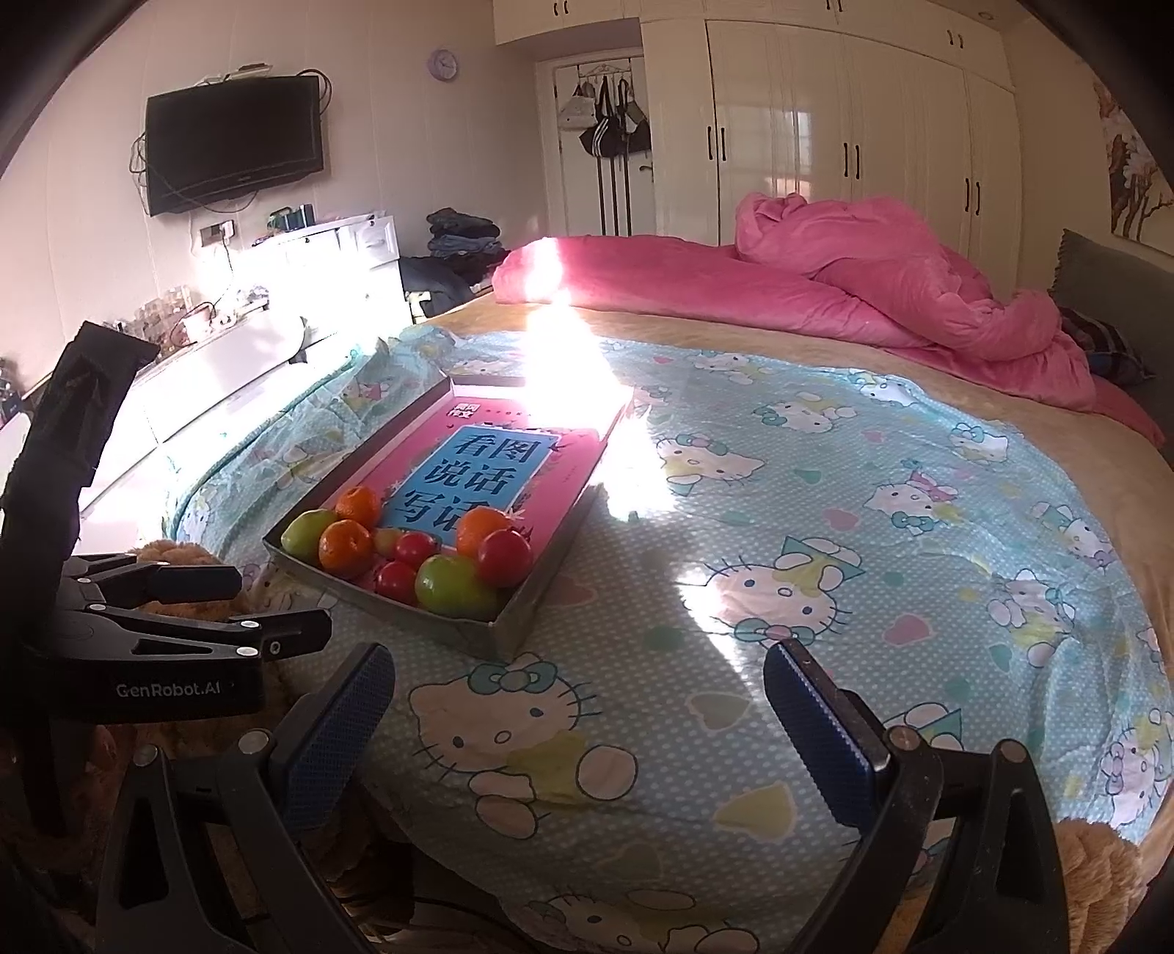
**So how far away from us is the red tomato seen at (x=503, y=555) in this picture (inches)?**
about 9.5 inches

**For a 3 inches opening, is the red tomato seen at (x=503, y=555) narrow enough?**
yes

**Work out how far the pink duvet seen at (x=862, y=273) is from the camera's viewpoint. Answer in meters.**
about 0.642 meters

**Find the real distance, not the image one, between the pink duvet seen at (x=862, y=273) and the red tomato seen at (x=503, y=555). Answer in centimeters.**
about 84.8 centimeters

